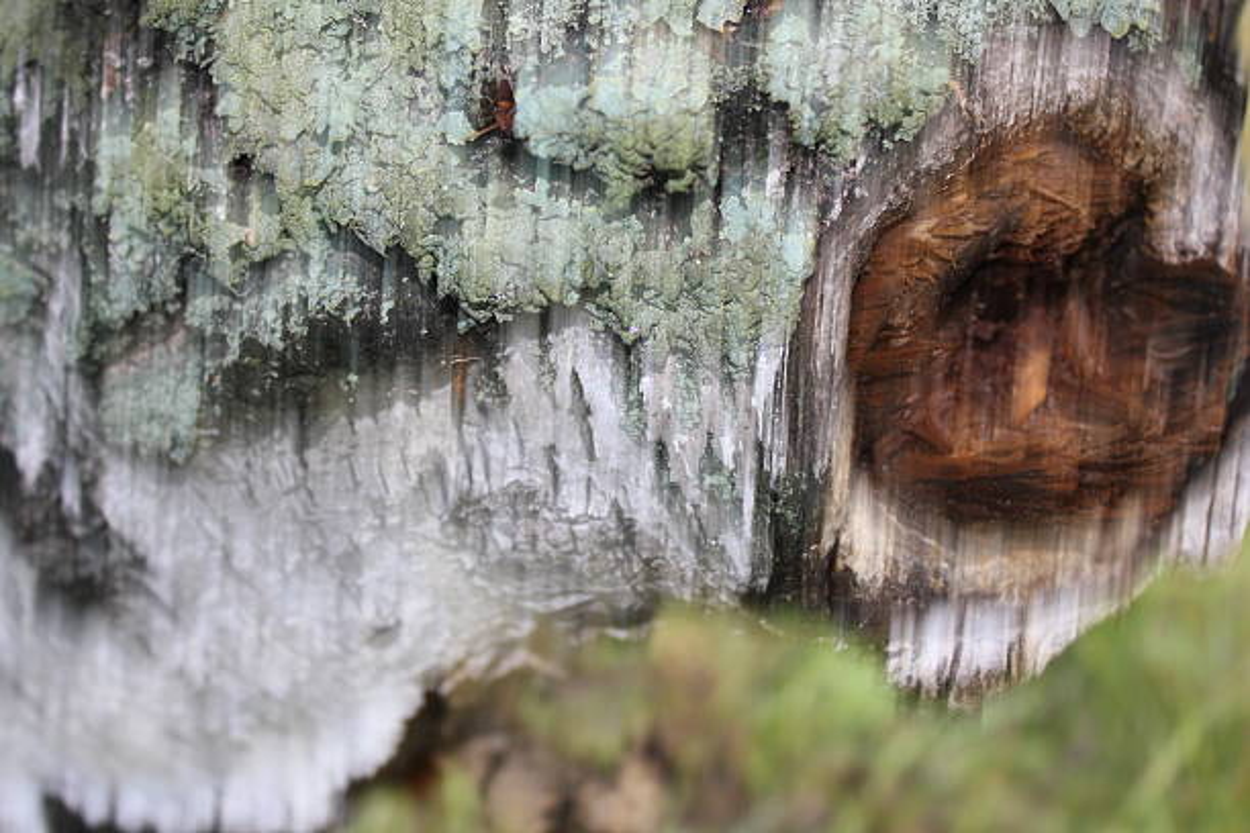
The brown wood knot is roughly 2.0 in across.
